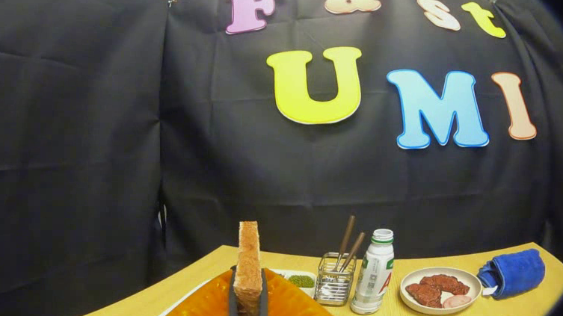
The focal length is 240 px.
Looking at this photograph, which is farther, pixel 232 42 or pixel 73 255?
pixel 232 42

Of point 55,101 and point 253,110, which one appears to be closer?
point 55,101

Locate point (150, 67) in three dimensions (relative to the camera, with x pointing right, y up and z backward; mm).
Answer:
(-481, 403, -752)

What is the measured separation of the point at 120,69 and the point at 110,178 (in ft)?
1.404

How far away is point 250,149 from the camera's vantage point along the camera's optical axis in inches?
29.69

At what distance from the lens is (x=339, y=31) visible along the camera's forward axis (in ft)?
2.380

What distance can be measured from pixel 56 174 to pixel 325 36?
3.219ft

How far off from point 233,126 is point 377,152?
0.463 m

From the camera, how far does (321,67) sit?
0.730 m

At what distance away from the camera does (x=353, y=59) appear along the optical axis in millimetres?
710

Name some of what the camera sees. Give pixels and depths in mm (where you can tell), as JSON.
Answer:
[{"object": "orange mat", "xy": [288, 310]}, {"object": "white bottle", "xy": [374, 273], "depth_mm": 341}, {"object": "rolled blue towel", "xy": [513, 273]}]

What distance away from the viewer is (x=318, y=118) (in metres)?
0.723

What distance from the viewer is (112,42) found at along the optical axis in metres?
0.577

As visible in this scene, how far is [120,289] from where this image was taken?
0.562m

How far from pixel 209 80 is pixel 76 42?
1.703ft

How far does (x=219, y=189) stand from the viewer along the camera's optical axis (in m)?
0.768

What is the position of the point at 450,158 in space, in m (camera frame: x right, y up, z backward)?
(0.549, 0.007, -0.630)
